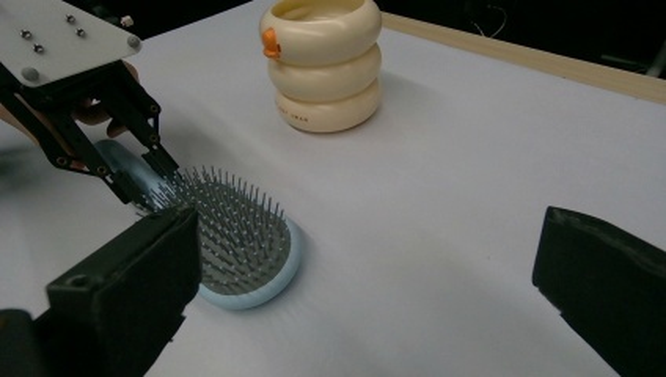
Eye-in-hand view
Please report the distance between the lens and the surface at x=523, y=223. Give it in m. 0.224
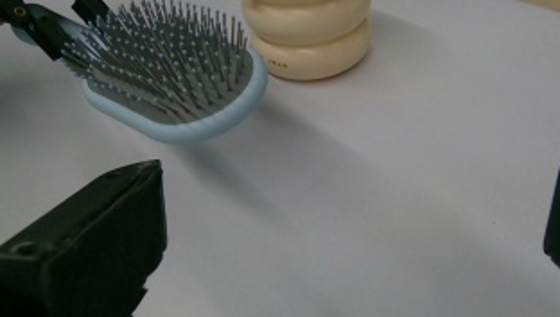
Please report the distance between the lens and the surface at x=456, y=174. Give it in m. 0.227
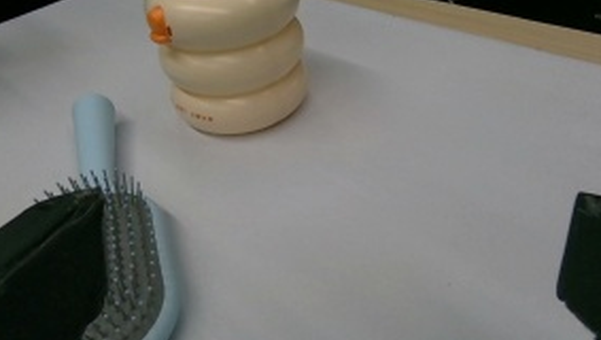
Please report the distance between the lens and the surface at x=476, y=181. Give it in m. 0.273
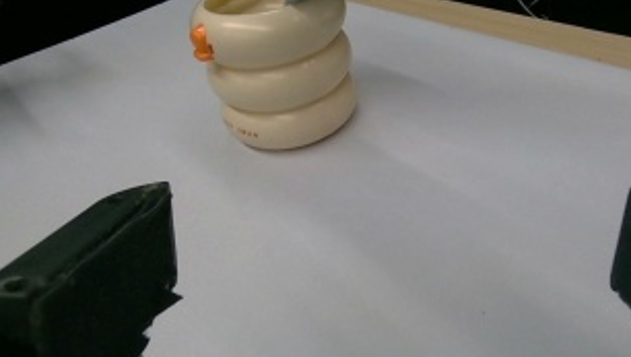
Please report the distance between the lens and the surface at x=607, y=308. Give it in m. 0.189
